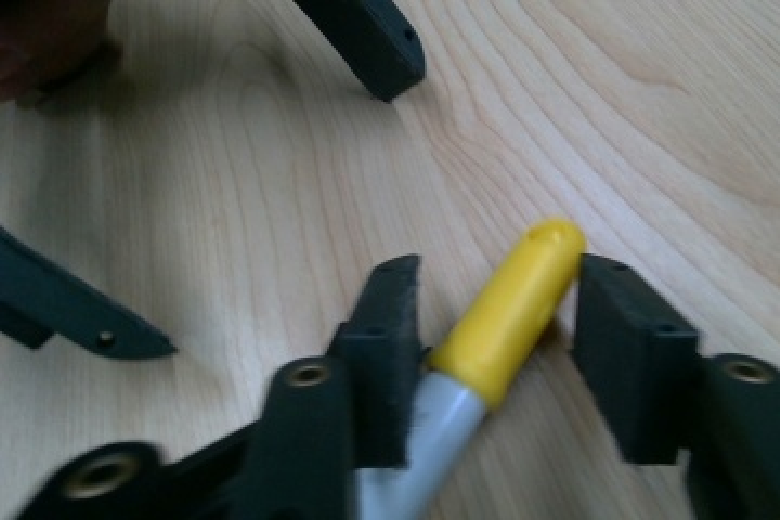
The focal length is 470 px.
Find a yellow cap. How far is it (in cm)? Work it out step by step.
Pixel: (484, 352)
Edges: (488, 285), (545, 325)
Span in pixels = √((545 − 488)² + (325 − 285)²) = 70 px
Actual span ≈ 1.3 cm
Distance from the camera = focal length × actual span ÷ span in pixels = 470 × 1.3 ÷ 70 = 8.7 cm
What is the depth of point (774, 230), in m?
0.124
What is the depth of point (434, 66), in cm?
15.6
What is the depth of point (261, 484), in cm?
4.9
